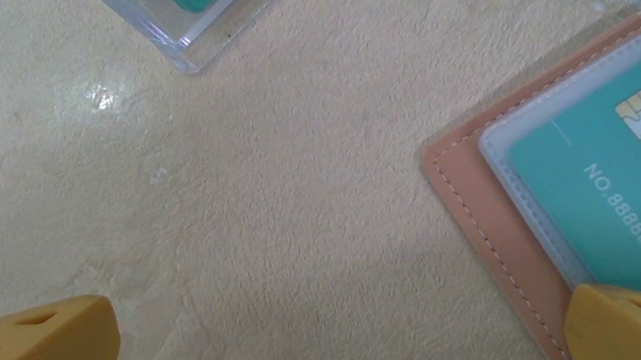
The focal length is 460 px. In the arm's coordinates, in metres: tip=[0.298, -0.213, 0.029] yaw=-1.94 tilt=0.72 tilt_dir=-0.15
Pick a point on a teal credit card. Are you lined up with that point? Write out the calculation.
Teal credit card: at (629, 160)
Spot straight below the gripper: (348, 302)
Offset right in the picture: about 0.060 m
Offset up in the picture: about 0.030 m
Picture right, in the arm's axes = (cos(yaw), sin(yaw)) = (cos(-1.94), sin(-1.94)) = (-0.361, -0.933)
Picture up, in the arm's axes = (-sin(yaw), cos(yaw)) = (0.933, -0.361)
Move = offset right * picture right + offset up * picture up = 0.060 * (-0.361, -0.933) + 0.030 * (0.933, -0.361) = (0.006, -0.067) m
Goal = tip + move = (0.298, -0.213) + (0.006, -0.067) = (0.304, -0.280) m
Distance to move = sqrt(0.006^2 + (-0.067)^2) = 0.067 m
Lined up (within 0.02 m)? 0.067 >= 0.02, so no
